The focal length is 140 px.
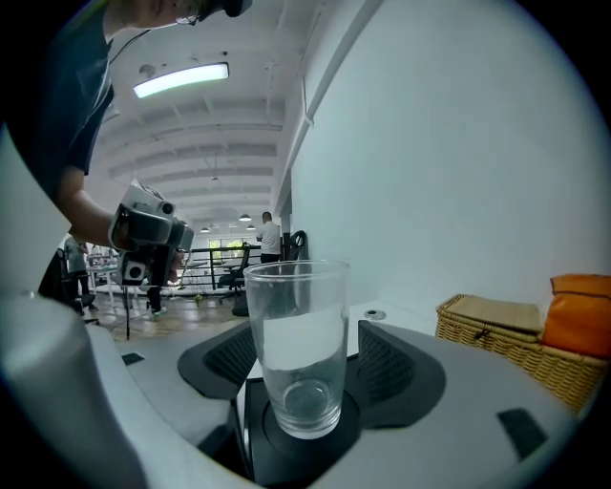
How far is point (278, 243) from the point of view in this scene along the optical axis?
271.3 cm

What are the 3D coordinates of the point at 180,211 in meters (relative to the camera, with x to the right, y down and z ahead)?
(-5.087, -1.405, 4.676)

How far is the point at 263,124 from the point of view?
86.68 inches

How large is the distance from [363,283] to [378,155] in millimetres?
532

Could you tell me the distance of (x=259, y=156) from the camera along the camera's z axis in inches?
134.97

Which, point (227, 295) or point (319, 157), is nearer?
point (319, 157)

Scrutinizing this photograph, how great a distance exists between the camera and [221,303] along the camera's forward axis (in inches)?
103.68

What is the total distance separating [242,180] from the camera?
4.518 metres

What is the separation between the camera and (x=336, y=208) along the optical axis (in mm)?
814

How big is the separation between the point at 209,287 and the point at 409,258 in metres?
4.365

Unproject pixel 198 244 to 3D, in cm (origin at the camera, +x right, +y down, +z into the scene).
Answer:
(-407.0, -4.5, 467.9)

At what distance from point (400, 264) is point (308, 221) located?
1015 millimetres

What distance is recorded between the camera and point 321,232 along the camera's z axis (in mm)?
1059

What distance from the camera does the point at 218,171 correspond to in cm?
388.5

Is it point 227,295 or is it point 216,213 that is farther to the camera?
point 216,213

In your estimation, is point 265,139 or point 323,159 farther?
point 265,139

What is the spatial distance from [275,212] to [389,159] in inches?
178.75

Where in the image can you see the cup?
(298, 325)
